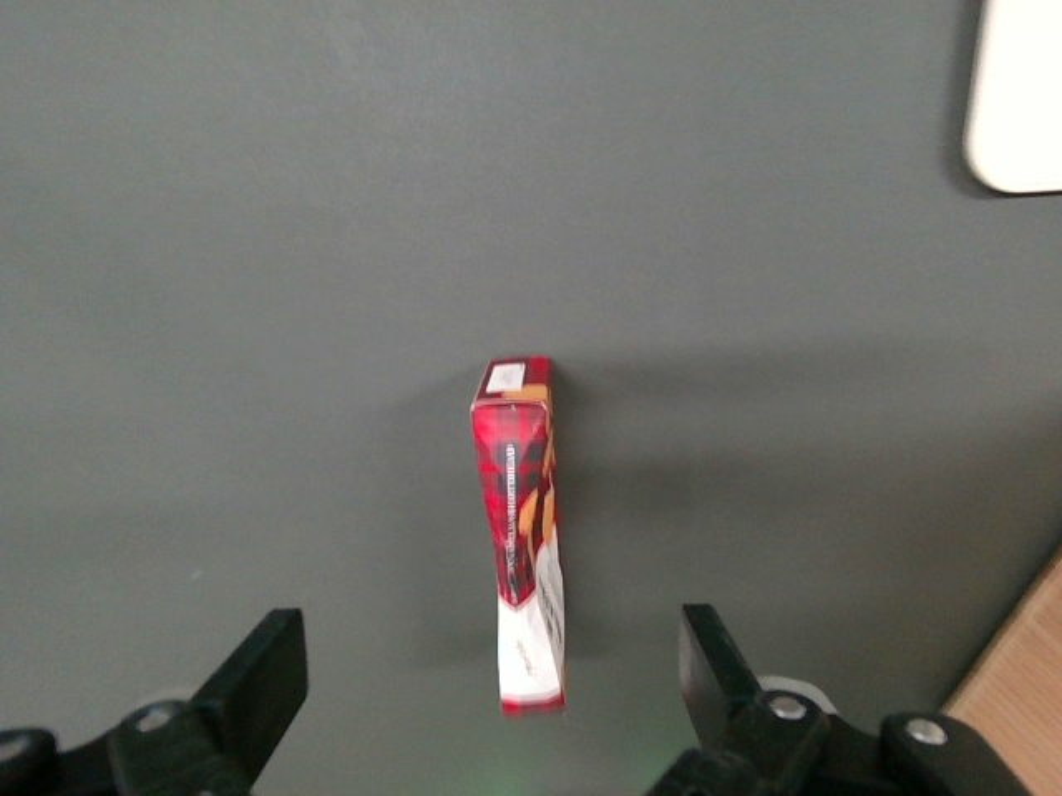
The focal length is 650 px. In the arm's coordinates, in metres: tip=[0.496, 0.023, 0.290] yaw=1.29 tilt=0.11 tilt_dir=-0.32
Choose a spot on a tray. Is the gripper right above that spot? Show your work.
Tray: at (1016, 92)
Where the gripper would land: (510, 423)
Offset right in the image ≈ 0.302 m
Offset up in the image ≈ 0.169 m
Image right, in the arm's axes = (cos(yaw), sin(yaw)) = (cos(1.29), sin(1.29)) = (0.277, 0.961)
Image up, in the arm's axes = (-sin(yaw), cos(yaw)) = (-0.961, 0.277)
Move = offset right × image right + offset up × image up = 0.302 × (0.277, 0.961) + 0.169 × (-0.961, 0.277) = (-0.079, 0.337) m
Target = tip + move = (0.496, 0.023) + (-0.079, 0.337) = (0.417, 0.360) m
Length of the move = √((-0.079)² + 0.337²) = 0.346 m
Lined up (within 0.02 m)? 0.346 ≥ 0.02, so no
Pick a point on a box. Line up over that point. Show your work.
Box: at (526, 531)
Where the gripper would land: (510, 423)
Offset right in the image ≈ 0.007 m
Offset up in the image ≈ -0.061 m
Image right, in the arm's axes = (cos(yaw), sin(yaw)) = (cos(1.29), sin(1.29)) = (0.277, 0.961)
Image up, in the arm's axes = (-sin(yaw), cos(yaw)) = (-0.961, 0.277)
Move = offset right × image right + offset up × image up = 0.007 × (0.277, 0.961) + (-0.061) × (-0.961, 0.277) = (0.061, -0.010) m
Target = tip + move = (0.496, 0.023) + (0.061, -0.010) = (0.557, 0.013) m
Length of the move = √(0.061² + (-0.010)²) = 0.062 m
Lined up before the move (within 0.02 m)? 0.062 ≥ 0.02, so no
